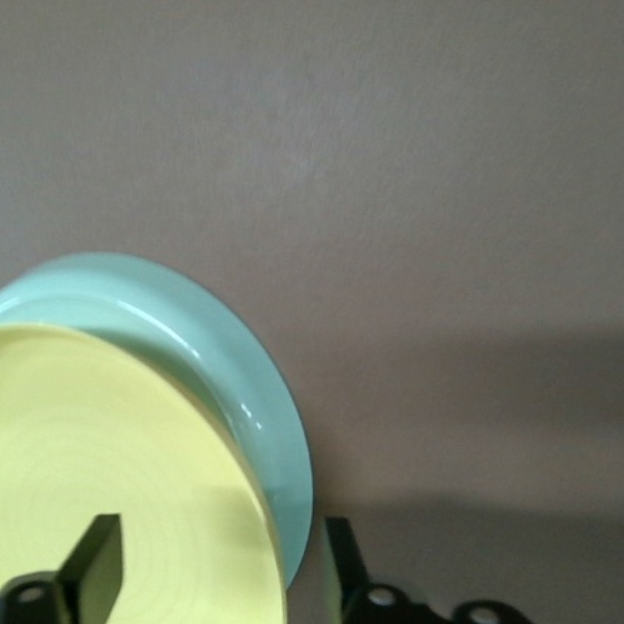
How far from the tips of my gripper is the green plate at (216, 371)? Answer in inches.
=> 2.6 in
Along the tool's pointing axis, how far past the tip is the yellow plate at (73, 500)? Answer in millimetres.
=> 66 mm
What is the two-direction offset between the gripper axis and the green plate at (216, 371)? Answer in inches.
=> 0.2 in to the left, then 1.8 in up
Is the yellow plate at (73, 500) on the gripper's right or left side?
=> left
